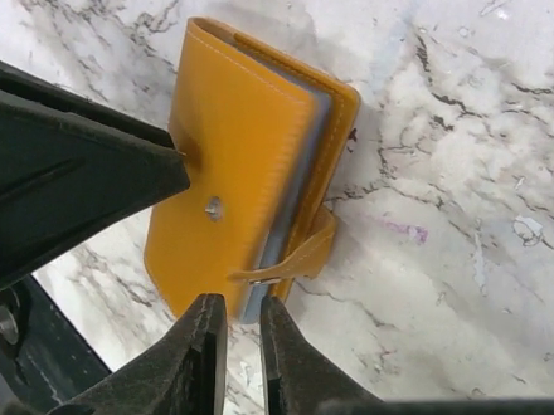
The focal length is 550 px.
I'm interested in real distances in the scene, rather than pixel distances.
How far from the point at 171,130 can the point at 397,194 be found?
87 mm

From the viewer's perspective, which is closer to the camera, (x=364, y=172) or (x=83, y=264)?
(x=364, y=172)

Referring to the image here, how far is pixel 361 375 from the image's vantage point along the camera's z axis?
0.202 metres

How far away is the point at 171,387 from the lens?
0.082 m

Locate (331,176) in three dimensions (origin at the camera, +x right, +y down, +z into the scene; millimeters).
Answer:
(17, -10, 177)

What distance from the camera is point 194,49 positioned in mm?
190

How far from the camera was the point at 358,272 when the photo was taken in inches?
7.62

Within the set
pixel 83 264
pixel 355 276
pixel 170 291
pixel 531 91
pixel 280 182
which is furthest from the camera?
pixel 83 264

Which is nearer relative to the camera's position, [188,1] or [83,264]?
[188,1]

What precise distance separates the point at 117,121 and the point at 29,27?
156 millimetres

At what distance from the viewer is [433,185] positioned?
16.9 cm

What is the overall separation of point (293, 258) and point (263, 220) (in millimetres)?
17

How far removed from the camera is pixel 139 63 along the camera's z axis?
0.813 ft

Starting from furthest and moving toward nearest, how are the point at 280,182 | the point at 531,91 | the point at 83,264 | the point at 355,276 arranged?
the point at 83,264, the point at 355,276, the point at 280,182, the point at 531,91

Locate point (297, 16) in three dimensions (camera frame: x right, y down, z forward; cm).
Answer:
(0.7, -6.4, 18.9)

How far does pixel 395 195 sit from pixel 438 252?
2.2cm

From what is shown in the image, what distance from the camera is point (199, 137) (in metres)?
0.193

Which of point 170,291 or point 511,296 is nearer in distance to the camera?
point 511,296

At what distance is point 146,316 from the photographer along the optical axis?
0.285 meters

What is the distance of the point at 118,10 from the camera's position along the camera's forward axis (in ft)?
0.816

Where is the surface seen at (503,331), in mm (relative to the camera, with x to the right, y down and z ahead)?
(68, 37, 164)

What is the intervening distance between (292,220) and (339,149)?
0.028 m
